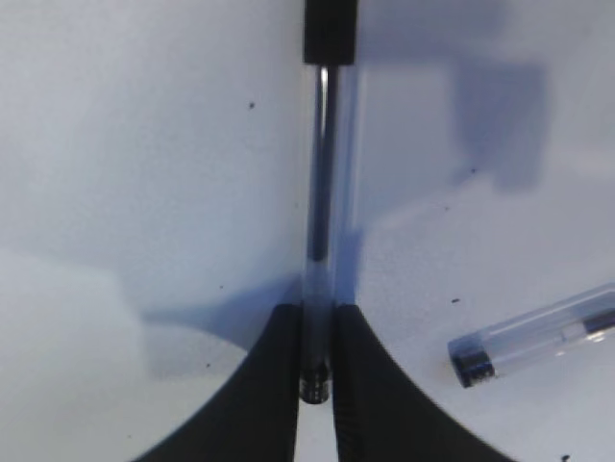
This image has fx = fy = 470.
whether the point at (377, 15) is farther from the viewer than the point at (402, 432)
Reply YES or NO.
YES.
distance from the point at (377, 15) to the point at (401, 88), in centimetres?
1.6 centimetres.
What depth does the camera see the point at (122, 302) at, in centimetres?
11.4 centimetres.
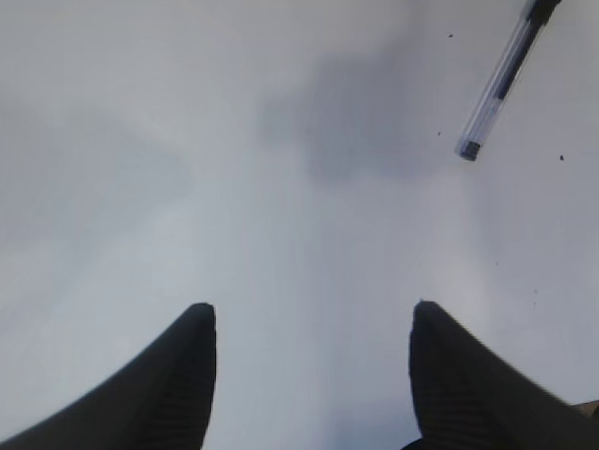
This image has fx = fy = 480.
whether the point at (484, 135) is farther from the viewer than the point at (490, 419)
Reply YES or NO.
YES.
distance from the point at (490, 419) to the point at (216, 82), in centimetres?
21.6 centimetres.
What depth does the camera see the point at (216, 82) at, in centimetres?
24.9 centimetres.
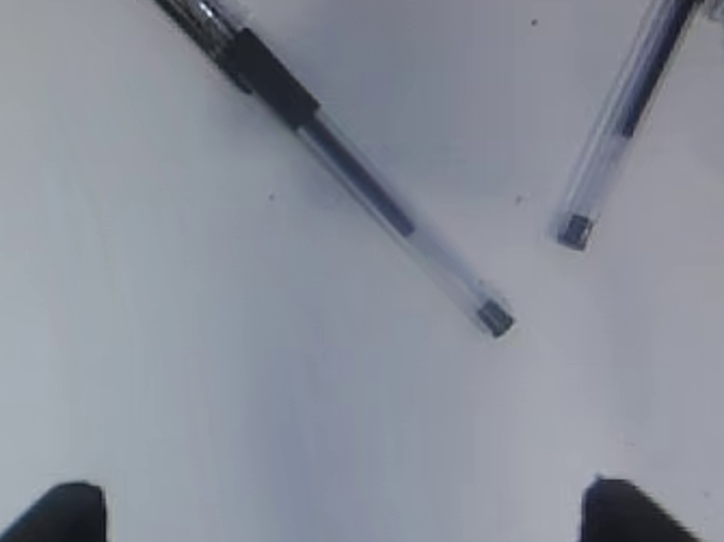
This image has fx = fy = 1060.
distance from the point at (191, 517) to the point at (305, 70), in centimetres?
13.0 centimetres.
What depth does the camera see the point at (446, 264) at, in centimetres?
31.0 centimetres.
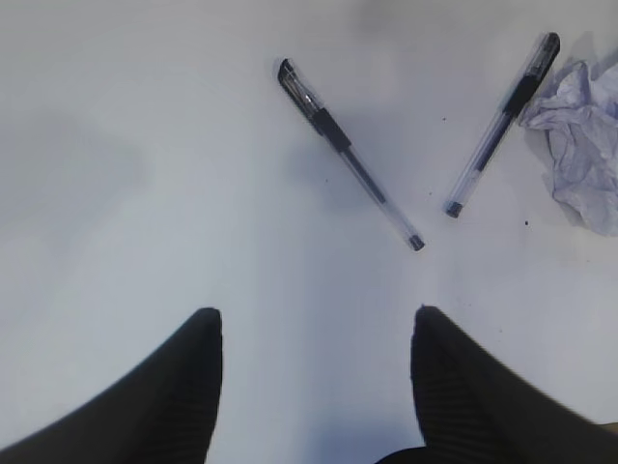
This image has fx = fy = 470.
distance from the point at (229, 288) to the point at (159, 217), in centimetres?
6.2 centimetres.
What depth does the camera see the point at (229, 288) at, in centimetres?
30.1 centimetres.
